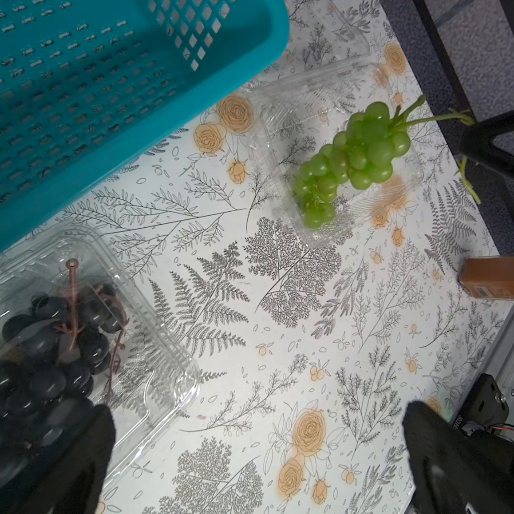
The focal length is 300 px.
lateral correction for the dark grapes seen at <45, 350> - left
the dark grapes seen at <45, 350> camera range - 18.1 cm
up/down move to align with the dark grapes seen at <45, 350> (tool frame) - down 4.6 cm
